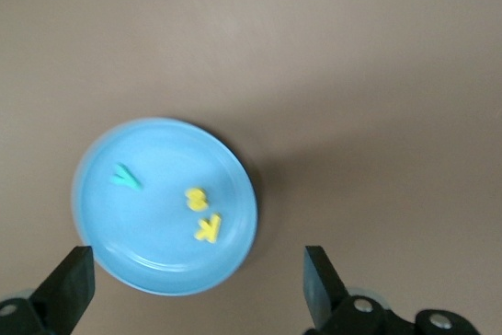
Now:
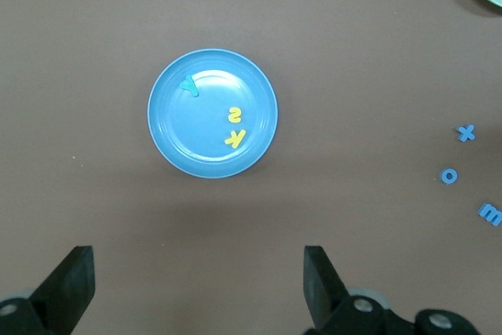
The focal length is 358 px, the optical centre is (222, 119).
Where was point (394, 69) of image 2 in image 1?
[409, 56]
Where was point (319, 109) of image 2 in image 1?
[313, 152]
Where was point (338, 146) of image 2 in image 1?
[360, 194]
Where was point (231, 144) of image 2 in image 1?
[206, 239]
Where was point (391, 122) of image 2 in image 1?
[429, 136]
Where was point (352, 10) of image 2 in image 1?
out of view
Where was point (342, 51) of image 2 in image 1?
[319, 59]
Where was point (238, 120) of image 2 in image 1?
[202, 204]
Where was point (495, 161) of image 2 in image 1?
out of view
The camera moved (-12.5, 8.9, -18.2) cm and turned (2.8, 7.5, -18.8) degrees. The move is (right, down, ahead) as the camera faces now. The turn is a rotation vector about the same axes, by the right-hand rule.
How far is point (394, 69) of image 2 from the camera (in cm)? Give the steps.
Same point in image 1: (409, 56)
Lens distortion: small
With the camera's turn undone = (409, 56) rotated by (-2.8, -7.5, 18.8) degrees = (360, 129)
Parallax in y = 129 - 69 = 60 px
Pixels from centre = 129 - 119 = 10 px
Depth = (focal length * move down - pixels from centre * move ahead) / parallax = (358 * 8.9 - 10 * (-18.2)) / 60 = (3186.2 - (-182)) / 60 = 3368.2 / 60 = 56.1 cm
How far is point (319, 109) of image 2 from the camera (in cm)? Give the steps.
Same point in image 1: (313, 152)
Lens distortion: small
With the camera's turn undone = (313, 152) rotated by (-2.8, -7.5, 18.8) degrees = (248, 188)
Parallax in y = 188 - 109 = 79 px
Pixels from centre = 188 - 119 = 69 px
Depth = (focal length * move down - pixels from centre * move ahead) / parallax = (358 * 8.9 - 69 * (-18.2)) / 79 = (3186.2 - (-1255.8)) / 79 = 4442 / 79 = 56.2 cm
